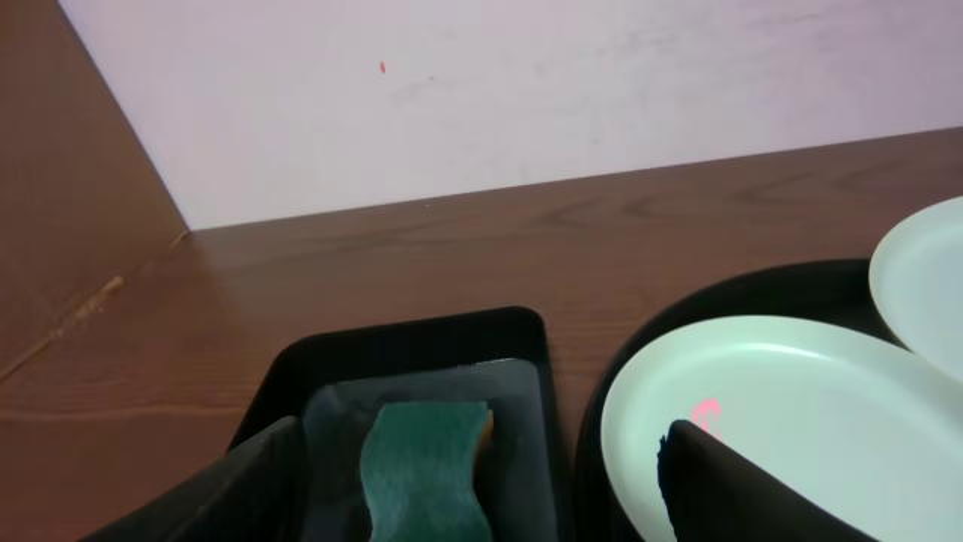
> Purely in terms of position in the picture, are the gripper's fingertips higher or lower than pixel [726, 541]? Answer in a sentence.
The gripper's fingertips are higher in the picture.
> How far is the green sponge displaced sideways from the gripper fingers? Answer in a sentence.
The arm's lateral step to align the jaws with the green sponge is 31 millimetres left.
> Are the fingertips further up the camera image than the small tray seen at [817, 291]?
No.
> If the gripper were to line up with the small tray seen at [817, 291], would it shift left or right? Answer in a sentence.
The small tray seen at [817, 291] lies to the gripper's right.
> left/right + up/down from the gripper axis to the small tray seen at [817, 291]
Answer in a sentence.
In the gripper's own frame, pointing the fingers straight at the small tray seen at [817, 291] calls for a shift of 231 millimetres right and 87 millimetres down.
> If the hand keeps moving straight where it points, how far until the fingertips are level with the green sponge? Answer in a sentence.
The fingertips would draw level with the green sponge after a forward move of 129 millimetres.
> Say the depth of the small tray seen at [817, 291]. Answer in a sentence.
The small tray seen at [817, 291] sits 334 millimetres from the camera.
